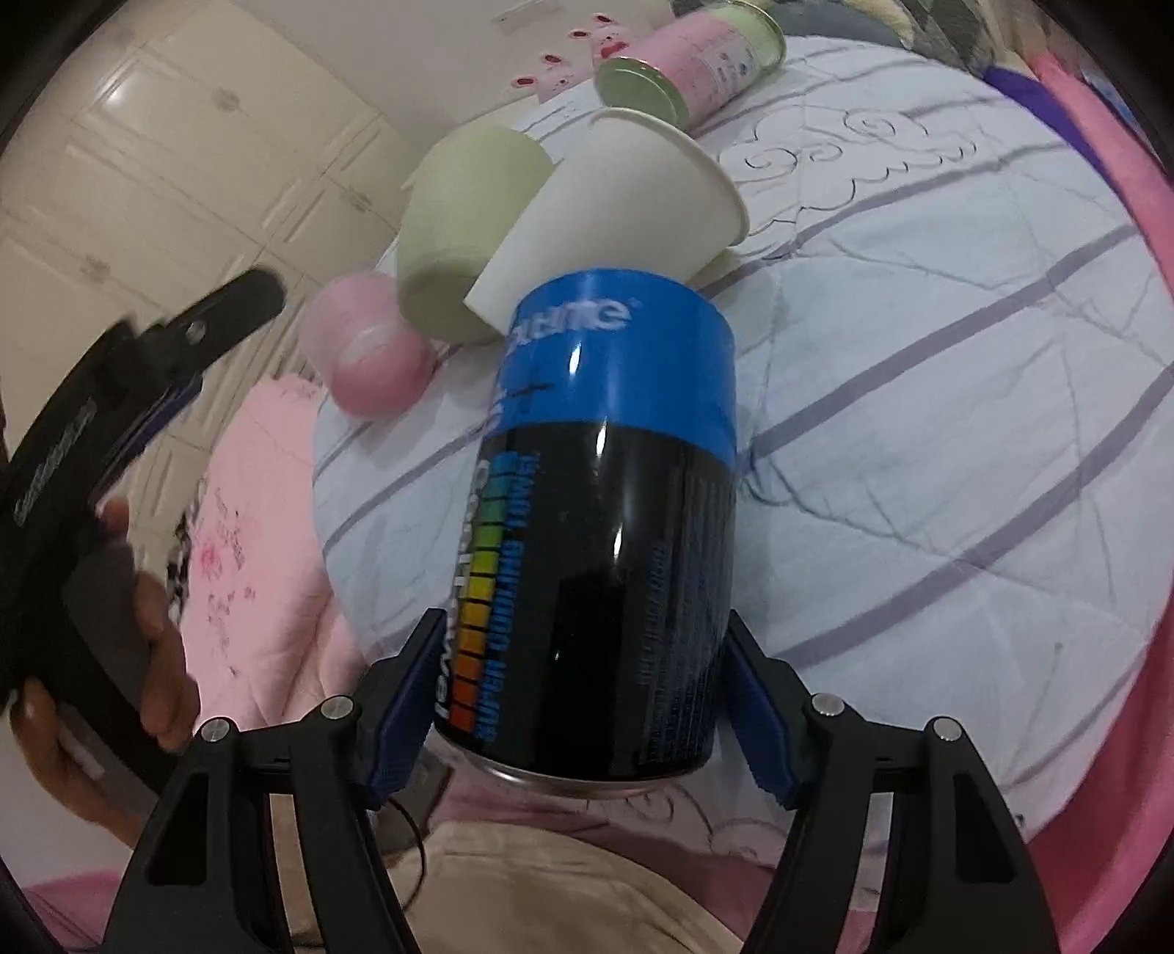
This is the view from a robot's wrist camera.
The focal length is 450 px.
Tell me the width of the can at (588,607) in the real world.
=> 5.8 centimeters wide.
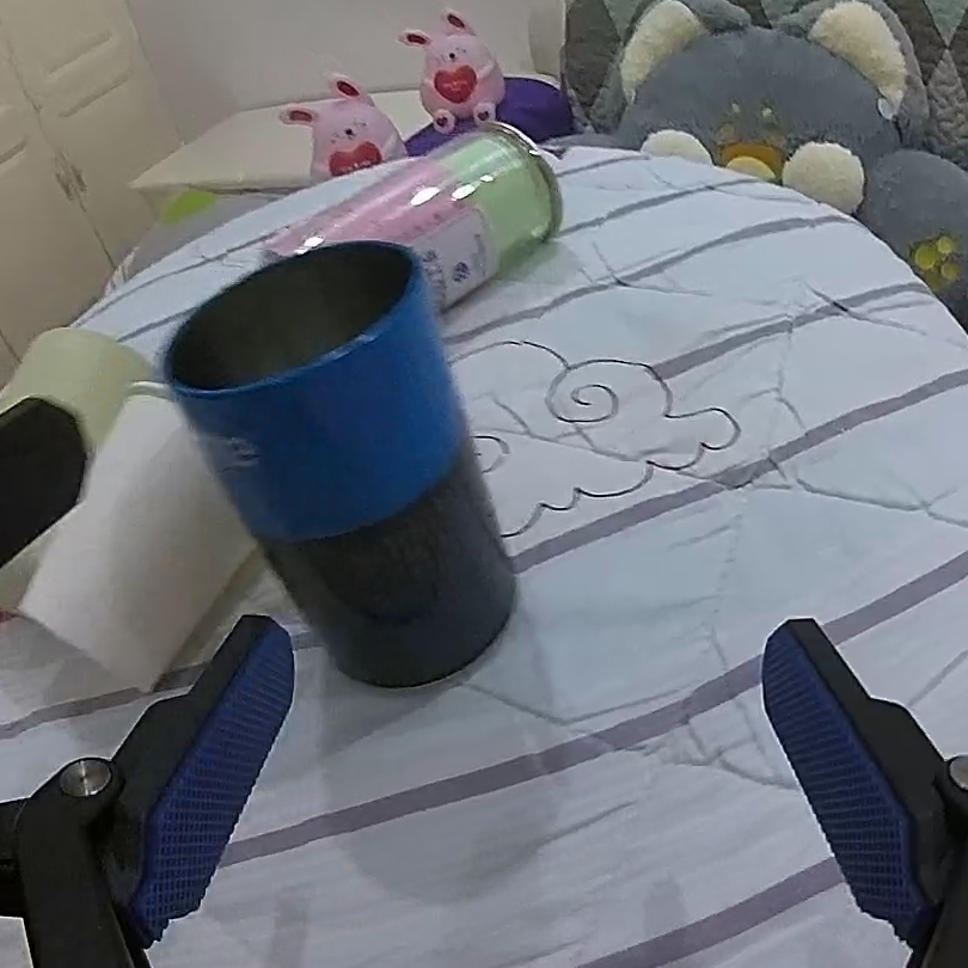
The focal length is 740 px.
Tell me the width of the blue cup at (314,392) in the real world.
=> 5.8 centimeters wide.
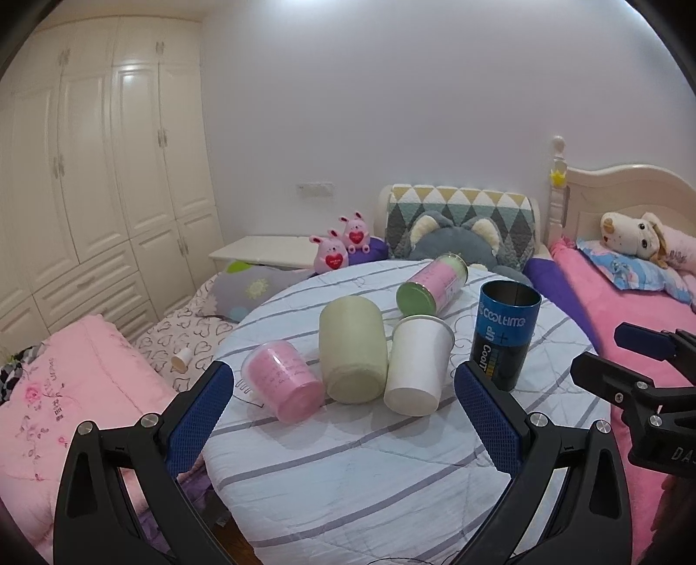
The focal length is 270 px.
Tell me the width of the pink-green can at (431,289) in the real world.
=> 6.2 centimeters wide.
